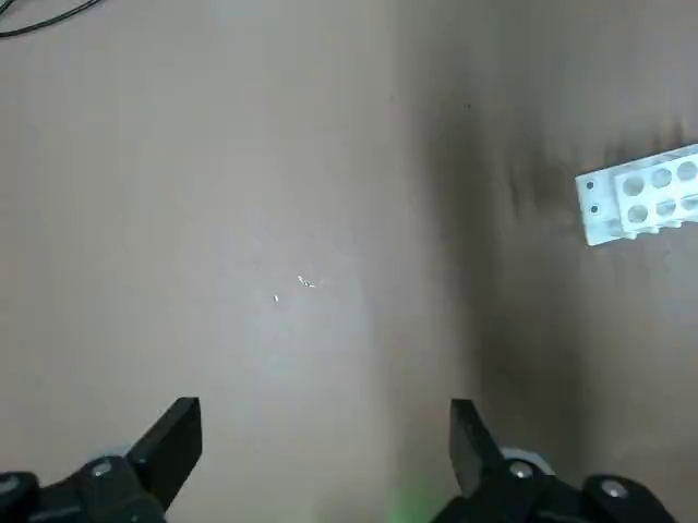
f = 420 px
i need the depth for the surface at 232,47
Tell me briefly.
Depth: 558 mm.
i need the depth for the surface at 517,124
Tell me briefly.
Depth: 566 mm.
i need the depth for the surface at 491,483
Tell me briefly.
Depth: 94 mm.
